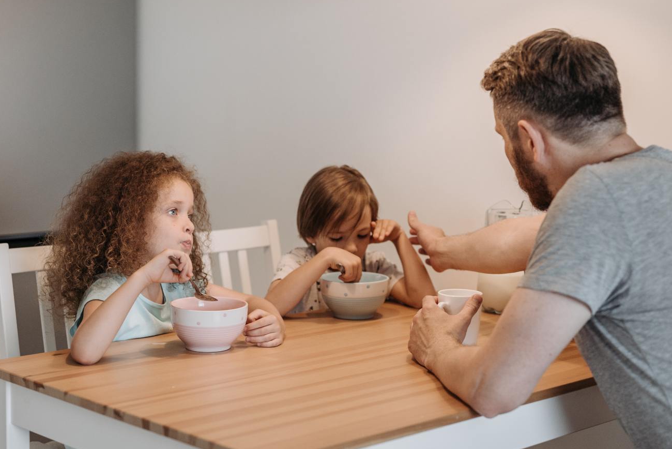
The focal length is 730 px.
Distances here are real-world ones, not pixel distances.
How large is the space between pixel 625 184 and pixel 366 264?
1.12m

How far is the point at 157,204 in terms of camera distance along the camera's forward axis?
156cm

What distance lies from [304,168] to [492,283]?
3.38ft

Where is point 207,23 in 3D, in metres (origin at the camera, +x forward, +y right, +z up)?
(3.02, -0.53, 0.83)

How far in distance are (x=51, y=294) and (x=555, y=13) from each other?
136cm

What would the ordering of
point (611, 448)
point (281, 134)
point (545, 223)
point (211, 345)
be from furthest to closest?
point (281, 134) → point (611, 448) → point (211, 345) → point (545, 223)

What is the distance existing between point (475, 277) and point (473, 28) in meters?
0.68

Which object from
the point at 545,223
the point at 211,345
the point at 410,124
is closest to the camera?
the point at 545,223

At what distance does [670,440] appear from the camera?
1005 mm

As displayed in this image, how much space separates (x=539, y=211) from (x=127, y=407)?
1.16m

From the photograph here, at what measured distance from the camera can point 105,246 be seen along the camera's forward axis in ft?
5.13

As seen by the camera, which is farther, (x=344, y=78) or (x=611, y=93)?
(x=344, y=78)

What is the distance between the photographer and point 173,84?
3.23 metres

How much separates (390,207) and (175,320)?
1.06 m

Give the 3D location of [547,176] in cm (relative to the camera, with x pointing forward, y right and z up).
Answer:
(116, 33, 8)

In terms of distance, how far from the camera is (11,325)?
1453 millimetres

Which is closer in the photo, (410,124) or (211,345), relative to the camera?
(211,345)

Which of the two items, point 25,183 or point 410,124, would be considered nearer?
point 410,124

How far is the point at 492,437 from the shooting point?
1071 mm

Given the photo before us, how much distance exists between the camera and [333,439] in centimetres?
89

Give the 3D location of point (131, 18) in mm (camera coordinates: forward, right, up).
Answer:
(3314, -927, 930)

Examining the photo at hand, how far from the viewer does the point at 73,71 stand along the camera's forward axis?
10.2 ft

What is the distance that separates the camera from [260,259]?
2.85 meters
